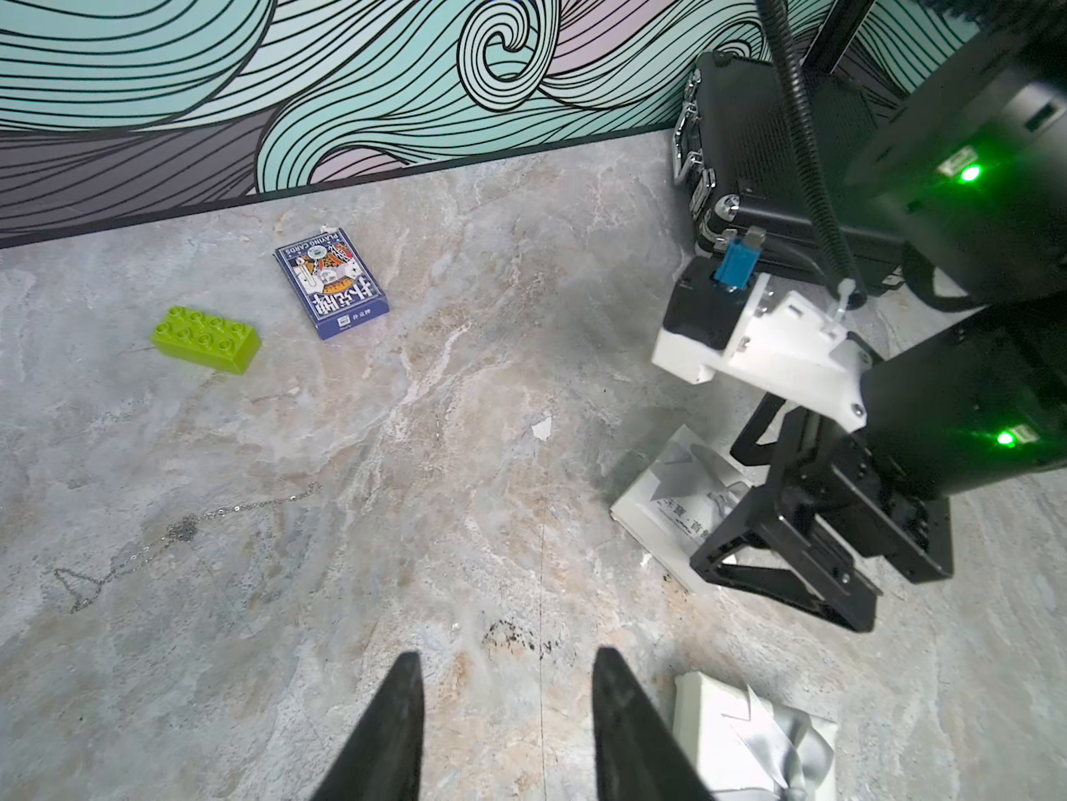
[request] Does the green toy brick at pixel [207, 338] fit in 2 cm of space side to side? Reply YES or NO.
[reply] NO.
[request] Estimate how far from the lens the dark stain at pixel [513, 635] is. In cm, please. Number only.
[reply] 27.4
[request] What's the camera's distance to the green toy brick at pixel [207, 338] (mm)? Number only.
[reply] 330
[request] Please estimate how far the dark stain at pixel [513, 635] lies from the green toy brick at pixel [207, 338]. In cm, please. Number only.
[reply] 29.2
